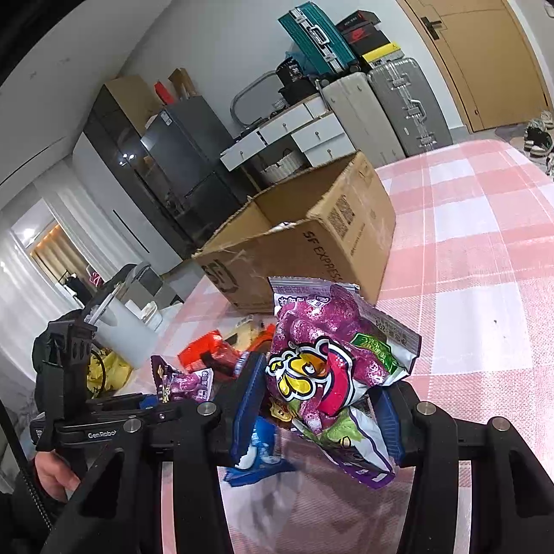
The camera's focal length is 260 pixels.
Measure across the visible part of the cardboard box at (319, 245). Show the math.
Actual span ≈ 25.7 cm
Opposite edges: (219, 289), (394, 213)
Span in pixels = sqrt((394 - 219)^2 + (289 - 213)^2) = 191 px
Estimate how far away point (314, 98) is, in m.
1.494
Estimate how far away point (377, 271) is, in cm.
26.7
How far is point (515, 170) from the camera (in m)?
0.273
